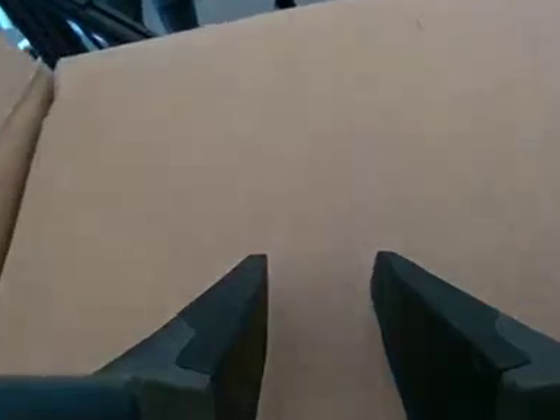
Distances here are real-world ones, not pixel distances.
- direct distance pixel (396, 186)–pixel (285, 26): 0.078 m
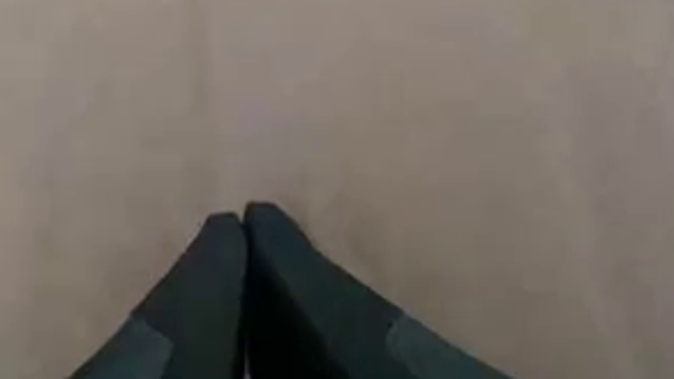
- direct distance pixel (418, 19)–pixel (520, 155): 0.027 m
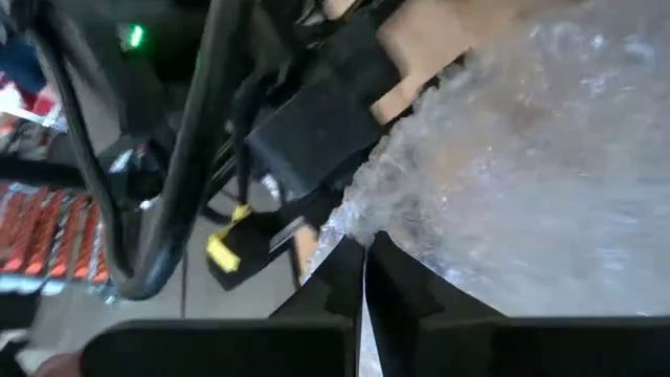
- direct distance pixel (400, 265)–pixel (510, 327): 0.045 m
